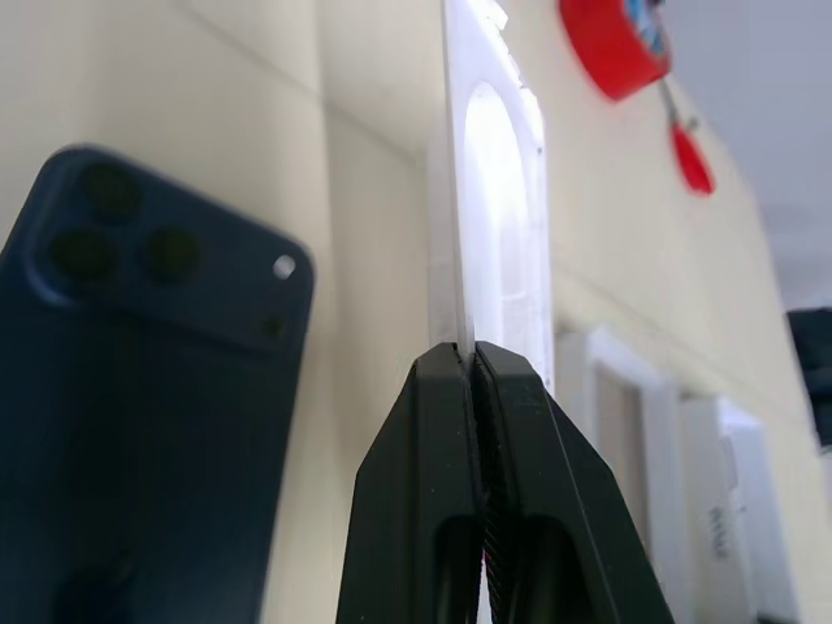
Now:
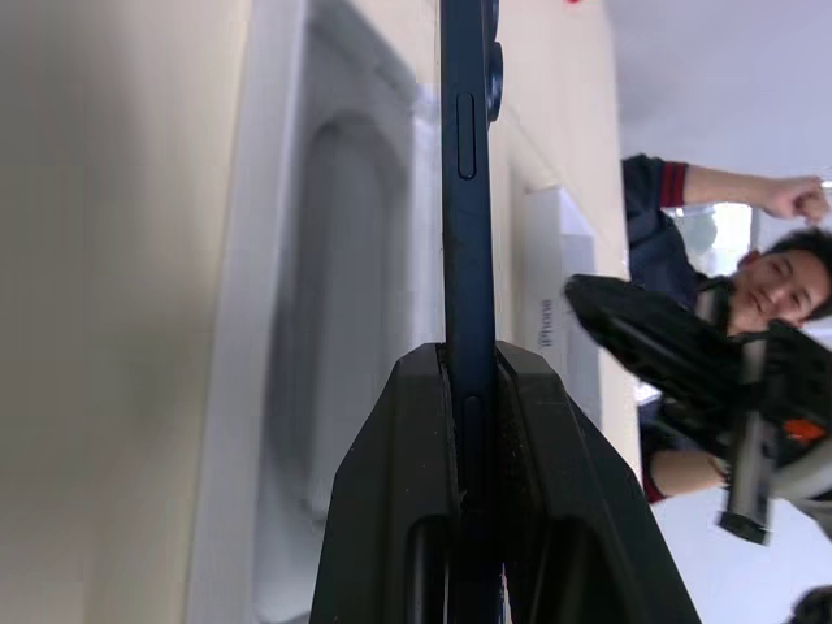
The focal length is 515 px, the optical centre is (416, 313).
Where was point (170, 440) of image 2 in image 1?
out of view
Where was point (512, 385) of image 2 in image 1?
on the gripper
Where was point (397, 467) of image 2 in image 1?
on the gripper
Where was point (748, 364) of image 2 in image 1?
out of view
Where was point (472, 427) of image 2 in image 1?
on the gripper
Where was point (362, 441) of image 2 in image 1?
on the gripper
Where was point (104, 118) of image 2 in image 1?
hidden
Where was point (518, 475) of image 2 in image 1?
on the gripper
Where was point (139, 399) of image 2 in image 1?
out of view
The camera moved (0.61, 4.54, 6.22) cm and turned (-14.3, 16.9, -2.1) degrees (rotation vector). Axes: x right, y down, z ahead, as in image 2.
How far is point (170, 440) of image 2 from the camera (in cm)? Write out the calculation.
Same point in image 1: out of view, so can't triangulate
Depth by eye: about 12.1 cm
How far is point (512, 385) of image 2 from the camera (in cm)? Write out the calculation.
Same point in image 1: it moves with the camera, so can't triangulate
Depth by eye: about 7.7 cm
